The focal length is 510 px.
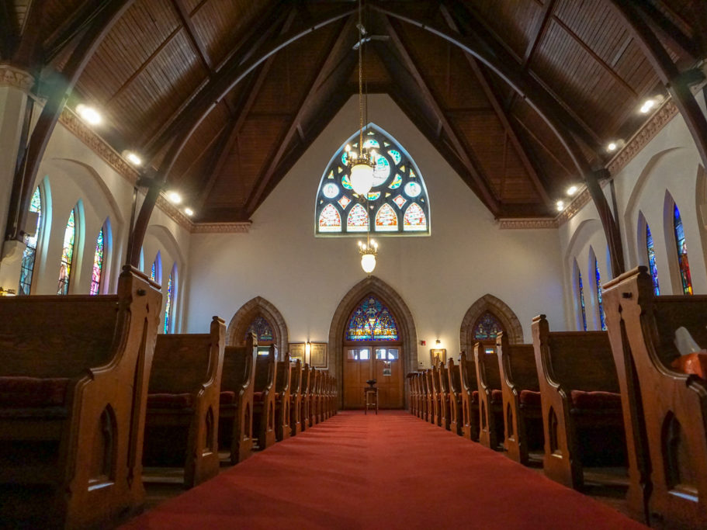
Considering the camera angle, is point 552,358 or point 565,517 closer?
point 565,517

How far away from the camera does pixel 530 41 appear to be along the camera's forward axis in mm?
9695

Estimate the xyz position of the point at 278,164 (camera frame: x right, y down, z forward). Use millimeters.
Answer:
(-2021, -2734, 13813)

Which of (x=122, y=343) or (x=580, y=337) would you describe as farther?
(x=580, y=337)

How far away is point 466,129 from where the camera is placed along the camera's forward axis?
12.8 metres

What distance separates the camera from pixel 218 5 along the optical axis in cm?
927

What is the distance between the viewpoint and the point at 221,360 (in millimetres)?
3587

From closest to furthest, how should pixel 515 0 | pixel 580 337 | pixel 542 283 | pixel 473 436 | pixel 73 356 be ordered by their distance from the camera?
pixel 73 356, pixel 580 337, pixel 473 436, pixel 515 0, pixel 542 283

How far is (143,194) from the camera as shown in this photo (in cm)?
1085

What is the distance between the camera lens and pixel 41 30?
7.02m

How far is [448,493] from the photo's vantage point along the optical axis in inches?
106

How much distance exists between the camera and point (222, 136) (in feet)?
40.6

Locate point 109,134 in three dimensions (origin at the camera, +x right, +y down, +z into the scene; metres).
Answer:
(-4.43, -2.37, 9.22)

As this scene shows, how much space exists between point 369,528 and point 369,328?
1188 cm

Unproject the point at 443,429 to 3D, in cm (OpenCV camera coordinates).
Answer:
(119, 217, 676)

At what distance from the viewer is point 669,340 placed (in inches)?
101

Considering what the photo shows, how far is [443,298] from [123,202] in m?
7.94

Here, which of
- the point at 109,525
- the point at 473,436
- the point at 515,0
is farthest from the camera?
the point at 515,0

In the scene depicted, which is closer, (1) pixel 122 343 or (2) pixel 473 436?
(1) pixel 122 343

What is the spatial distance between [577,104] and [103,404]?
10380mm

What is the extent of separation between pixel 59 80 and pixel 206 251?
6784 millimetres

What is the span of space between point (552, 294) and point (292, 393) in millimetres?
8908

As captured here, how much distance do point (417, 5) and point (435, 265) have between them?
626 centimetres
